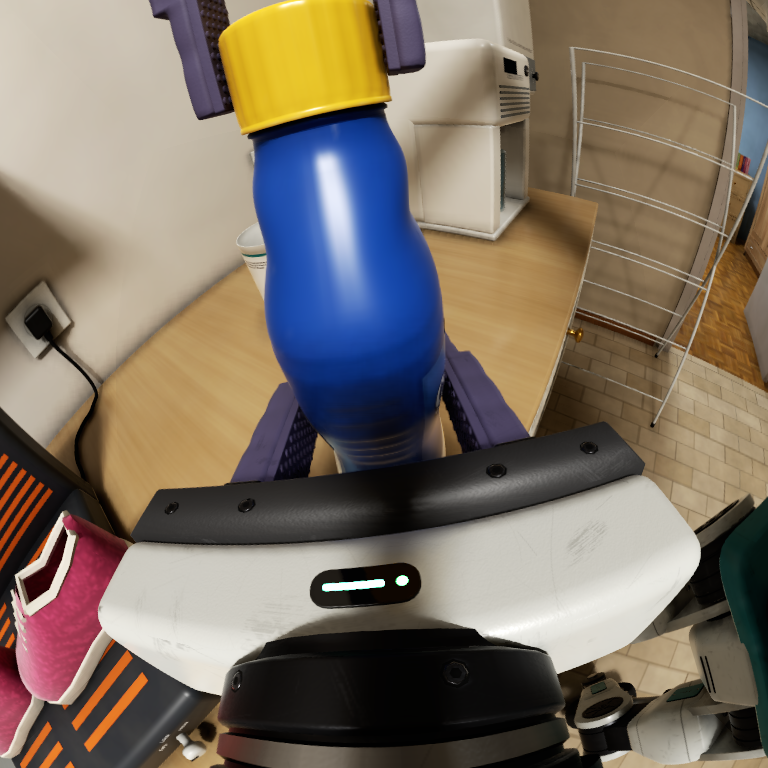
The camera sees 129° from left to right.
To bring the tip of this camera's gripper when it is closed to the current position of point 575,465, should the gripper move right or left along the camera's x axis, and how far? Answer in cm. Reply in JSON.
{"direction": "right", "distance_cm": 4.8}

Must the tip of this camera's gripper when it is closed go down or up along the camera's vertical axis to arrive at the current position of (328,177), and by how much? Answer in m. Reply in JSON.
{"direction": "up", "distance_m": 0.038}

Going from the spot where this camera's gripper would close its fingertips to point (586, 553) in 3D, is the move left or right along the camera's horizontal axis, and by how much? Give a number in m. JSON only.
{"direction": "right", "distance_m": 0.039}

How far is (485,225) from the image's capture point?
0.51m

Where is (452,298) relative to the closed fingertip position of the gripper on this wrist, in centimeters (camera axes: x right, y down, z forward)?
(9.4, -9.3, 22.0)

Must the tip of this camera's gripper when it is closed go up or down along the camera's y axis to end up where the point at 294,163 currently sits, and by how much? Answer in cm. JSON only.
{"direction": "up", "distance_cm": 4.3}

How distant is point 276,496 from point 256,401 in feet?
0.99

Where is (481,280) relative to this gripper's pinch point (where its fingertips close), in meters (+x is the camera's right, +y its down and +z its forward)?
(0.141, -0.127, 0.241)

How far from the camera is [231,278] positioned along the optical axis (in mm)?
575

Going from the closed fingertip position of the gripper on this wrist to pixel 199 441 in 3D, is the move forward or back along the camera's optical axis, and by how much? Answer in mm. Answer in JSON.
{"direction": "forward", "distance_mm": 122}

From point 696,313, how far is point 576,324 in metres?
1.04

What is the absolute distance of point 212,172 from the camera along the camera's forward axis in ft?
1.55

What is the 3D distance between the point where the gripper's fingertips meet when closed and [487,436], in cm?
11.9

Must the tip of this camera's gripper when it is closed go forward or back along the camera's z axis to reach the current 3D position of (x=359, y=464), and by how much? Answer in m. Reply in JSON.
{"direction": "back", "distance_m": 0.060}

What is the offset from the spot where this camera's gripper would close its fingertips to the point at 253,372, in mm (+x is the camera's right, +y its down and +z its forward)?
(-151, 4, 181)

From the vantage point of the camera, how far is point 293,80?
0.196 feet

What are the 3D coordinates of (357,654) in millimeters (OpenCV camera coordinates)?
(-3, 34, 34)

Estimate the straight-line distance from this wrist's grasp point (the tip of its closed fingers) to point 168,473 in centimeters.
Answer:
27.1

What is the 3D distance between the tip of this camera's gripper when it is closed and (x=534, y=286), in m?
0.33

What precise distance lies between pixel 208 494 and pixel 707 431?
5.989ft
